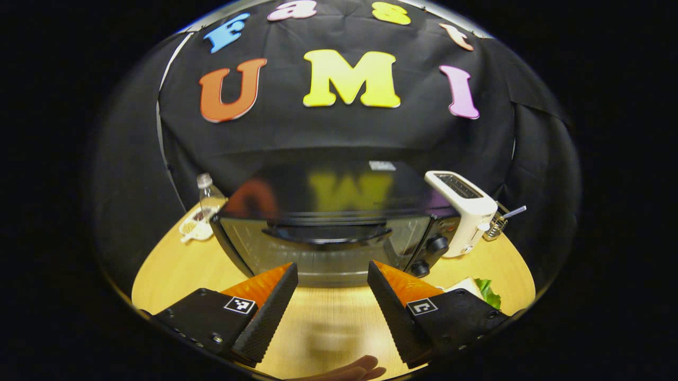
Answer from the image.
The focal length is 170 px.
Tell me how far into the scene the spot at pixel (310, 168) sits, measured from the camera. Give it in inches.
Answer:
12.3 in.
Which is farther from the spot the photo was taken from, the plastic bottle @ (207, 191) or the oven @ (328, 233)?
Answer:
The plastic bottle.
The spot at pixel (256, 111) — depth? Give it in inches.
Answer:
18.4 in.
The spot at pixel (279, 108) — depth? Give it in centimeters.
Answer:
47.4 cm.
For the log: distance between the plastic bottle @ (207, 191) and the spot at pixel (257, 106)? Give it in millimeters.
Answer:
403 mm.
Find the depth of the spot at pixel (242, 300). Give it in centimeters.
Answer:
6.5 cm.
